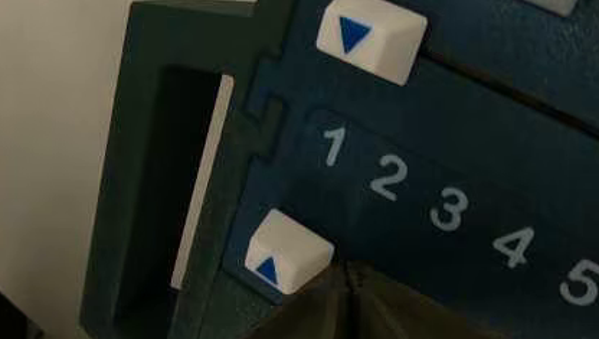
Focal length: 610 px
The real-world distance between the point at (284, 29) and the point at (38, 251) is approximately 28 cm.
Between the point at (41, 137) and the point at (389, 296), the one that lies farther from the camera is the point at (41, 137).
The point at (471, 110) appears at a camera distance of 12 cm.
